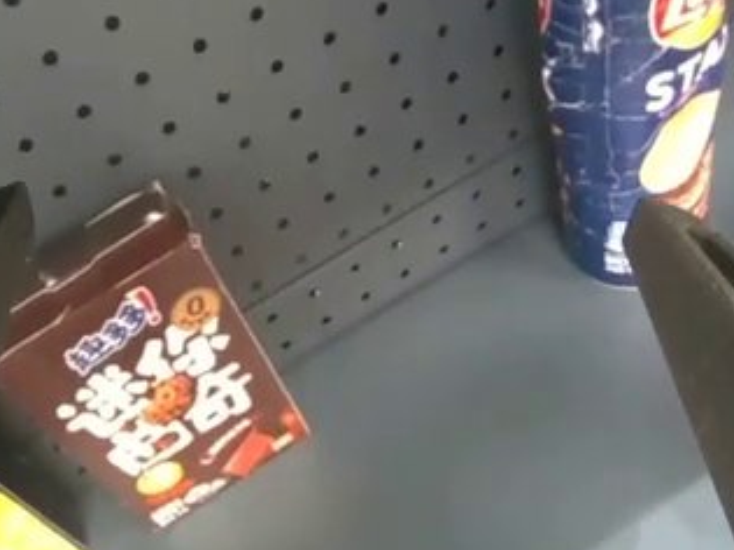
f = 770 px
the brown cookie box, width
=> Roughly 90 mm.
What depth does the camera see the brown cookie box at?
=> I'd say 307 mm.
